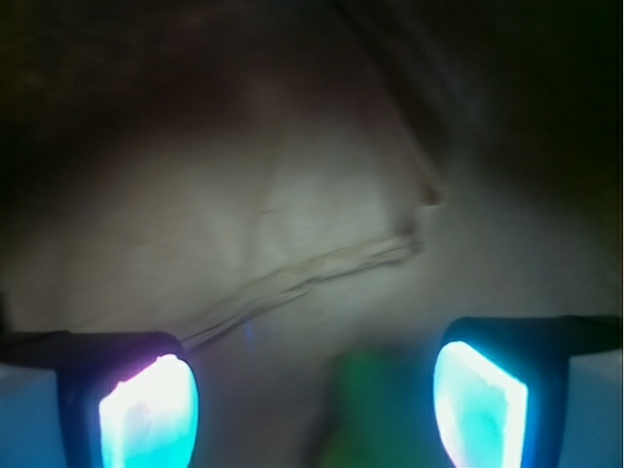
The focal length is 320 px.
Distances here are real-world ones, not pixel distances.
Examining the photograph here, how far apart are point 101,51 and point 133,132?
3.5 cm

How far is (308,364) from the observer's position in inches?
4.23

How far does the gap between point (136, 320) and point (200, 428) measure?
4.2cm

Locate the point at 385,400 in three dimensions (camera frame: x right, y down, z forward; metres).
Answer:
(0.030, 0.054, 0.106)

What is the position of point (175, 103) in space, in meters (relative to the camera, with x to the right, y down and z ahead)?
(-0.042, -0.047, 0.110)

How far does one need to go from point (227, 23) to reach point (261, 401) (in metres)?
0.133

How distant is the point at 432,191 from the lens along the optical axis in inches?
4.30

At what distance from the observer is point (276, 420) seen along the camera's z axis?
10.7cm

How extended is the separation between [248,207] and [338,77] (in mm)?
55

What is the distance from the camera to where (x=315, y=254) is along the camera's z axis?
109mm

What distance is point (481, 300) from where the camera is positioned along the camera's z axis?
10.8 centimetres

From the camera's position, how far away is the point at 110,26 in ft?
0.366

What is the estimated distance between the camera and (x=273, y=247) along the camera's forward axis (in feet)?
0.357

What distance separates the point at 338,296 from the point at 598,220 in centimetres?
10.0

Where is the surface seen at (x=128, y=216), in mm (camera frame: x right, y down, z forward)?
(-58, -8, 109)

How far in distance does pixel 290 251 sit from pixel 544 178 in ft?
0.310

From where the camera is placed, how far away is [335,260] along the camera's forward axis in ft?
0.357

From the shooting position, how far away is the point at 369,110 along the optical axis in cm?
11.0
